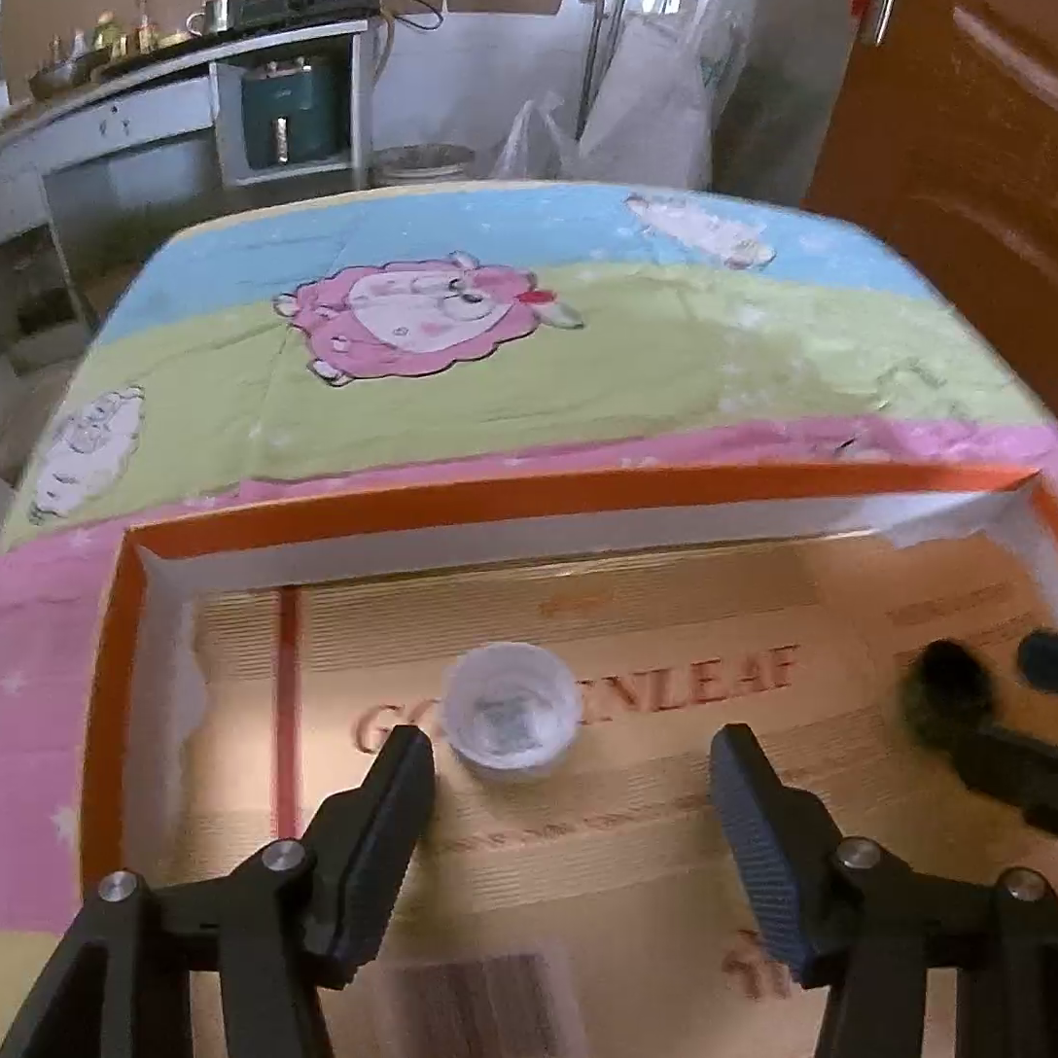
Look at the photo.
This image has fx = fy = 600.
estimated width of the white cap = 1.2 in
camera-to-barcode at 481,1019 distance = 3.8 in
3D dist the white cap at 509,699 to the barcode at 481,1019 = 2.8 in
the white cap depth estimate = 5.1 in
